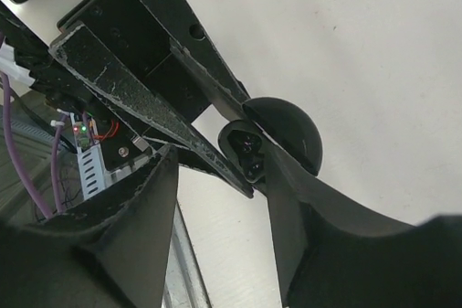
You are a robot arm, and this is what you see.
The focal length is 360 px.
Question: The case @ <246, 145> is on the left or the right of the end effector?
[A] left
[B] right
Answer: [B] right

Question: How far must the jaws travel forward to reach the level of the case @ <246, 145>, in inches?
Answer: 0.5 in.

